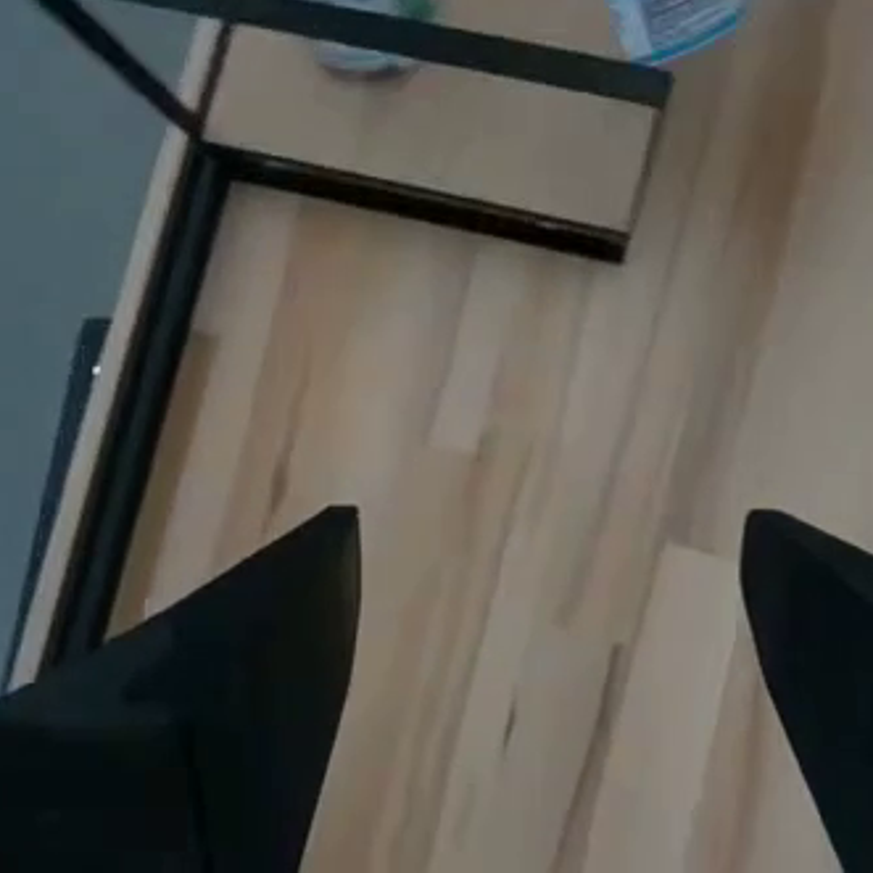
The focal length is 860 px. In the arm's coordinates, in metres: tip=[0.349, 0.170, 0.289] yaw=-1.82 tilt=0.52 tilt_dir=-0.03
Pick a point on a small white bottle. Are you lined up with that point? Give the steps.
Small white bottle: pixel (673, 11)
Spot straight below the gripper: (590, 544)
Error right in the image ≈ 0.034 m
Error up in the image ≈ 0.187 m
Image right, in the arm's axes = (cos(yaw), sin(yaw)) = (cos(-1.82), sin(-1.82)) = (-0.247, -0.969)
Image up, in the arm's axes = (-sin(yaw), cos(yaw)) = (0.969, -0.247)
Move = error right × image right + error up × image up = 0.034 × (-0.247, -0.969) + 0.187 × (0.969, -0.247) = (0.173, -0.079) m
New position = tip + move = (0.349, 0.170) + (0.173, -0.079) = (0.522, 0.091) m
Length of the move = √(0.173² + (-0.079)²) = 0.190 m
Lined up (within 0.02 m)? 0.190 ≥ 0.02, so no
